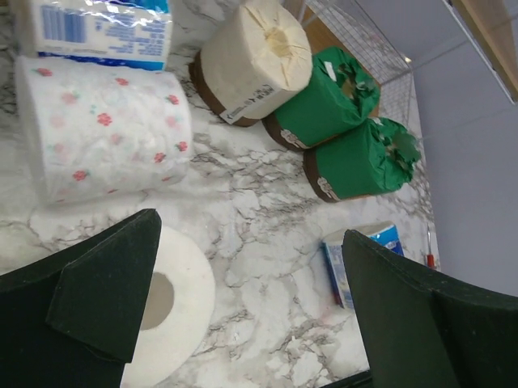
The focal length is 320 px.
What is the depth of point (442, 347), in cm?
6.7
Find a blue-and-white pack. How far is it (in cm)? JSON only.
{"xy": [110, 32], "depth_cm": 26.0}
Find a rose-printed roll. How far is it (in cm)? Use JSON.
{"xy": [107, 129], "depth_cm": 23.3}
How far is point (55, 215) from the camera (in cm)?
29.1
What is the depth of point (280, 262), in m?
0.447
